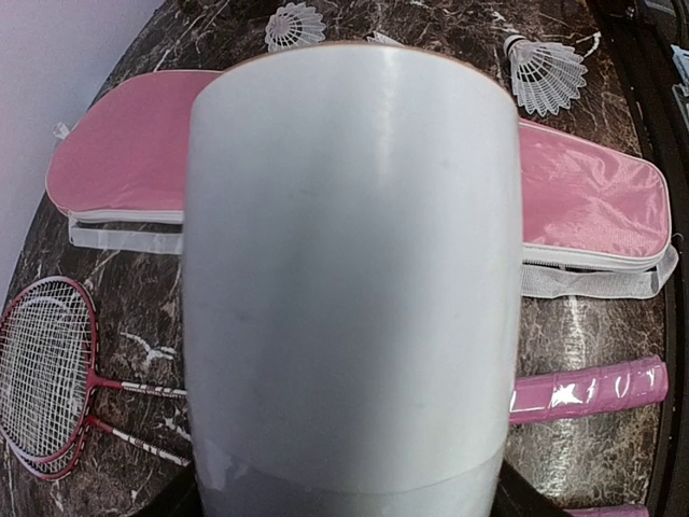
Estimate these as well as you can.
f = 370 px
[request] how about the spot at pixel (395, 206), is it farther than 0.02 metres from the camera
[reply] yep
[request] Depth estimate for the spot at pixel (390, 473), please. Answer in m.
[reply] About 0.051 metres from the camera.
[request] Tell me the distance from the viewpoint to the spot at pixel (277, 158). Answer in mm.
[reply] Approximately 52 millimetres.
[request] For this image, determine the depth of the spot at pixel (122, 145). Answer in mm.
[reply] Around 366 millimetres.
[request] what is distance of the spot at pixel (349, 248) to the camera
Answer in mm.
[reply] The depth is 51 millimetres.
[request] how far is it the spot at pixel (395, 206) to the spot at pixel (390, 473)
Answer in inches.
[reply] Roughly 1.6 inches.
